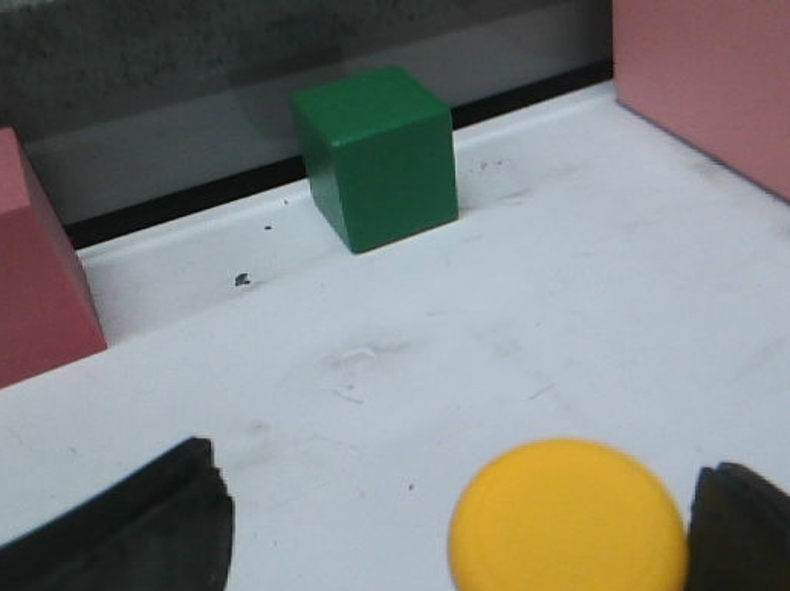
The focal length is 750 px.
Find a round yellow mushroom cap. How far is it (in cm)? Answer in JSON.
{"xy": [569, 556], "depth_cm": 11.4}
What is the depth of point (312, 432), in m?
0.24
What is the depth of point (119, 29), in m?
0.28
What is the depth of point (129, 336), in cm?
27.4
